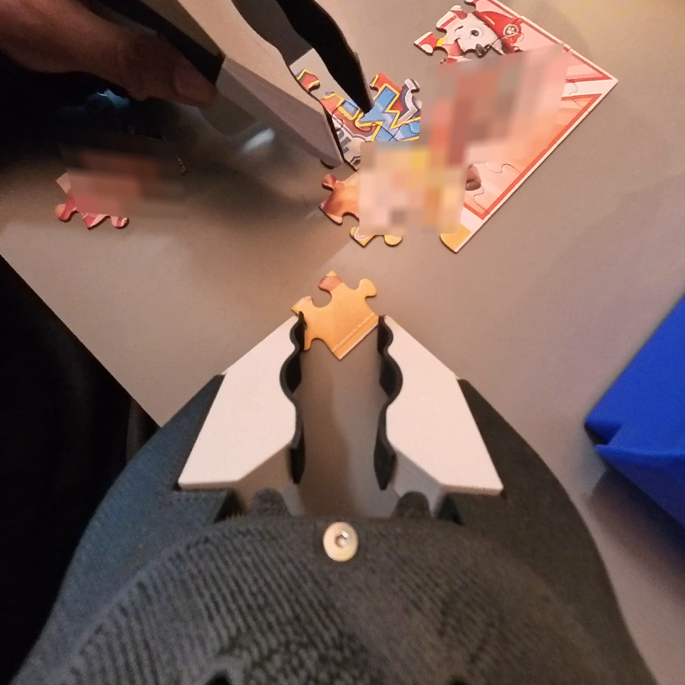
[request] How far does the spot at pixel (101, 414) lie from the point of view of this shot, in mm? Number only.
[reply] 182
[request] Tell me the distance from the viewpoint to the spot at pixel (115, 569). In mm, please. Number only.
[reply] 49
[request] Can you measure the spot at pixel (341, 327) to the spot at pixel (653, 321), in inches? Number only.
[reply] 6.7
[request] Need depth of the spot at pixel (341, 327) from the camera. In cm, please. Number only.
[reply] 15.7
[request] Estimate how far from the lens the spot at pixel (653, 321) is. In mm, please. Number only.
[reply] 157
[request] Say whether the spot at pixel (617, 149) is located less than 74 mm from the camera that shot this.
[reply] No.
